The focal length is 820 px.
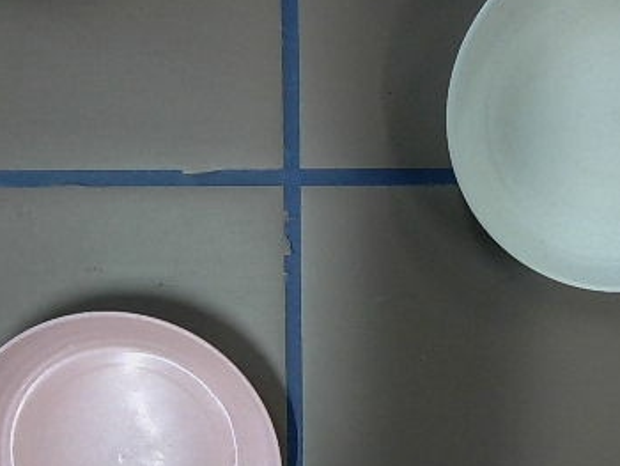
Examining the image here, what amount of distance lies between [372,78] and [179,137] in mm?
118

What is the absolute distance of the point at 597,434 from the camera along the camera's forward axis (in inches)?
19.98

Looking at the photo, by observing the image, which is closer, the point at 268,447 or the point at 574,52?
the point at 574,52

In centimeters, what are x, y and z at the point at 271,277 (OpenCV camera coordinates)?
(-2.3, 2.7, 49.7)

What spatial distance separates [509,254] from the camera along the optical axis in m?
0.489

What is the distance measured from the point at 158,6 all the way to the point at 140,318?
0.180 meters

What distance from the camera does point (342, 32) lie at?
46.9cm

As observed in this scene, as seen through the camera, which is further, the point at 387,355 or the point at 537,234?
the point at 387,355

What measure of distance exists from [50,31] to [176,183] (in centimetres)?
11.1

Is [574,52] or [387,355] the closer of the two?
[574,52]

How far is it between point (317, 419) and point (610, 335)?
18.8 centimetres

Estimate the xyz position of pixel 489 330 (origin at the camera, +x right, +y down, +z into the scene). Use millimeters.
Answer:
(110, 60, 498)

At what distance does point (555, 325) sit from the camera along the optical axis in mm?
496

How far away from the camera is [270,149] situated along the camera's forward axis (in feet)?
1.585

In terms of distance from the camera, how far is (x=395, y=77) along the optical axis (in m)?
0.473

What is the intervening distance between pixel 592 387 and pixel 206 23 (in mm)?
320

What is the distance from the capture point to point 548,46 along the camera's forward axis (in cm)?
45.9

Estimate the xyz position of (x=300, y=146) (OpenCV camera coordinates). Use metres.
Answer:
(-0.006, -0.051, 0.482)

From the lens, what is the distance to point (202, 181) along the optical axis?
488 millimetres

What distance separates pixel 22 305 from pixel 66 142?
104mm

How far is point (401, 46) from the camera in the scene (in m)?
0.470
